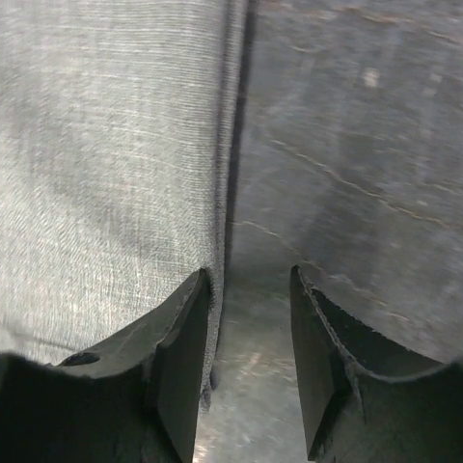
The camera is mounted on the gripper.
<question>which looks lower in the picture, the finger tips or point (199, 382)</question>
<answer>Point (199, 382)</answer>
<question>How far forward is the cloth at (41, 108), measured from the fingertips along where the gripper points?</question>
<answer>1.9 inches</answer>
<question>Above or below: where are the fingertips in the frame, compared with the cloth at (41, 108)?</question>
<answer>Below</answer>
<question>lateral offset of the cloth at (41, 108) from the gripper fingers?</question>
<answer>Left 3.0 inches</answer>
